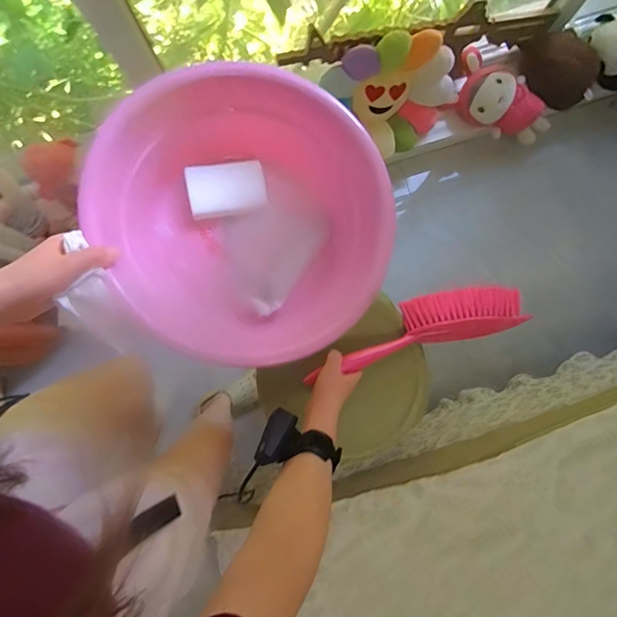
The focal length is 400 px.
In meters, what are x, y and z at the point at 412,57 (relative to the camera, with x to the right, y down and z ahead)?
(0.263, -0.633, 1.016)

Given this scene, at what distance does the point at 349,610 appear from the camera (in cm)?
76.1

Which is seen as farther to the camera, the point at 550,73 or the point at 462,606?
the point at 550,73

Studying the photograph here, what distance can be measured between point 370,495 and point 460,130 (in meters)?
1.105

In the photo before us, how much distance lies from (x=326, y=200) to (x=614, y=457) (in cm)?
76.8

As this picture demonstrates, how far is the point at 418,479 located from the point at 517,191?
1.624m

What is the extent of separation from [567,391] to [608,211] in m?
1.175

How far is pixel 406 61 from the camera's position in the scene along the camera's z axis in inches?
40.33

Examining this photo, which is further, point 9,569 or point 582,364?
point 582,364

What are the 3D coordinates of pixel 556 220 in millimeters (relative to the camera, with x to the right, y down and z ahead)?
(1137, -403, 1847)

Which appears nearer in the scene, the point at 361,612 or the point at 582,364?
the point at 361,612

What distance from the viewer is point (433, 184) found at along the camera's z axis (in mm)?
2035

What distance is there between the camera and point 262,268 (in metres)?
0.603

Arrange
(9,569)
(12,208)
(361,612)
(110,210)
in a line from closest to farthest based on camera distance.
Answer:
1. (9,569)
2. (110,210)
3. (361,612)
4. (12,208)

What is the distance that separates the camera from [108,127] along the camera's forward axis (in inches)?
17.26

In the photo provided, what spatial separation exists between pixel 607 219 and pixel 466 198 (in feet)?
1.943

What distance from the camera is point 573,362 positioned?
1.177m

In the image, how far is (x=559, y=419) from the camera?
0.823 m

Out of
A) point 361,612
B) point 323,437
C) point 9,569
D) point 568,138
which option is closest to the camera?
point 9,569

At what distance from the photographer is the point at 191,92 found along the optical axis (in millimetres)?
476

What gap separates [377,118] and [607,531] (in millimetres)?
1133

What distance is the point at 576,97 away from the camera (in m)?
1.219

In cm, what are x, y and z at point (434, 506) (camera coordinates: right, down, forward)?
(23.5, 36.9, 75.3)
